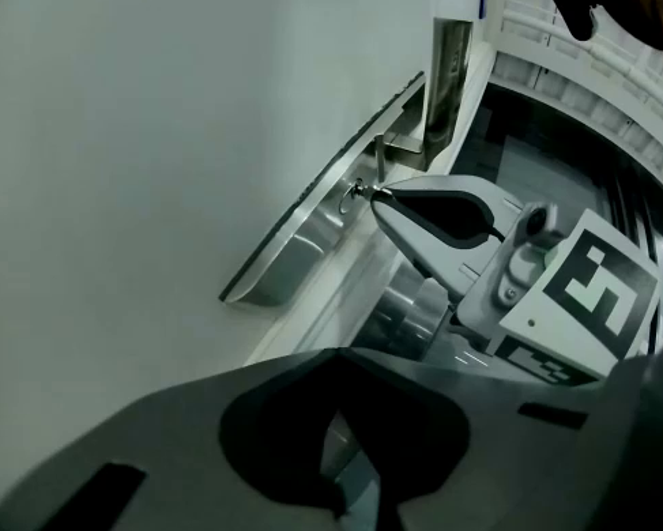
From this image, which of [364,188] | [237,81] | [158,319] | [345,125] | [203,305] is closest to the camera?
[237,81]

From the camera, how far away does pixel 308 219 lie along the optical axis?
14.5cm

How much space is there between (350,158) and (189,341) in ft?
0.60

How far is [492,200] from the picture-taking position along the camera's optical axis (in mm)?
130

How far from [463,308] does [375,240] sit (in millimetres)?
132

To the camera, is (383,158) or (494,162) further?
(494,162)

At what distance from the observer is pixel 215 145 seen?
0.08 m

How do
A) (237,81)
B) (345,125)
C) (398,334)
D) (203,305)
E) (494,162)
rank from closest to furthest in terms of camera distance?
(237,81) → (203,305) → (345,125) → (398,334) → (494,162)

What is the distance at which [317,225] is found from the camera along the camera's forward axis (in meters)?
0.16

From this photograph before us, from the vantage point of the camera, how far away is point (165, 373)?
0.377 feet

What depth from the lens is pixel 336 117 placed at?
129 millimetres

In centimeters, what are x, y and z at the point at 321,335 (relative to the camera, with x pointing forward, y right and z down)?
(22.0, -1.1, 7.7)

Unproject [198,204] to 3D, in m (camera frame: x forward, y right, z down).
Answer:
(0.088, -0.066, -0.029)

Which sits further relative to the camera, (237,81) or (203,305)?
(203,305)

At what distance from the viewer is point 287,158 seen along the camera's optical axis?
118mm

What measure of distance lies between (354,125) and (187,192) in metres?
0.14

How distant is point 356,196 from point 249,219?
0.10m

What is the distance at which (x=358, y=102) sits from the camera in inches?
5.41

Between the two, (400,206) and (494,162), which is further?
(494,162)

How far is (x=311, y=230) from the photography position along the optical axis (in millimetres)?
154

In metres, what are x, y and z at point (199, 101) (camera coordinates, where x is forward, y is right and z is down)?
(0.062, -0.056, -0.067)

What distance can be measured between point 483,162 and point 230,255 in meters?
1.04

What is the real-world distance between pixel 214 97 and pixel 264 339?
0.20 meters
